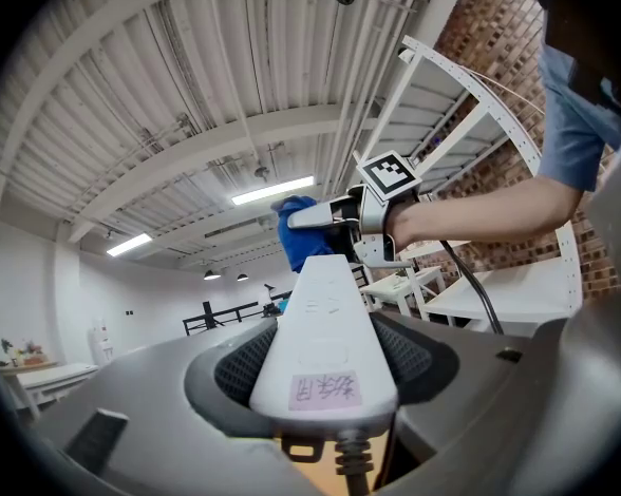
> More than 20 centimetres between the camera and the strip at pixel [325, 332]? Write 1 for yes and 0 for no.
0
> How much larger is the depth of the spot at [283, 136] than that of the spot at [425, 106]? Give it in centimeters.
83.9 centimetres.
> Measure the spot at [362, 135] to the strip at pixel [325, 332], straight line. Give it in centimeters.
257.0 centimetres.
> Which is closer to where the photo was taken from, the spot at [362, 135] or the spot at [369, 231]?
The spot at [369, 231].
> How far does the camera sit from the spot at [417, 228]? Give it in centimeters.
17.2 centimetres.
